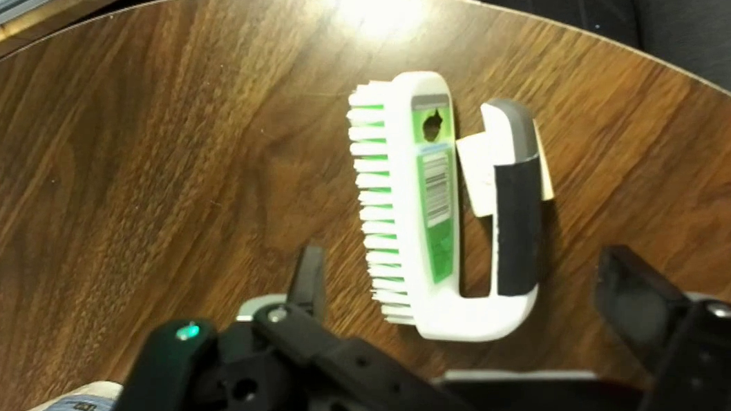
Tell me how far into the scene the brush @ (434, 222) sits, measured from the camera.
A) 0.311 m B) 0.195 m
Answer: B
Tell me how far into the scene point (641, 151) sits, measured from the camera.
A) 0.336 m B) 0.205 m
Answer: B
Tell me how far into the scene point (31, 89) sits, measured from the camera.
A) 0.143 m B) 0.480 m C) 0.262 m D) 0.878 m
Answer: C
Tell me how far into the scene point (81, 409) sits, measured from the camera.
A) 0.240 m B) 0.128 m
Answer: A
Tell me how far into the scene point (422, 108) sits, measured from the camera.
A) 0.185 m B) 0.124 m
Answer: A
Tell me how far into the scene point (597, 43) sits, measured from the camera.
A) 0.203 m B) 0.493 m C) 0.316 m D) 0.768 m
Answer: A
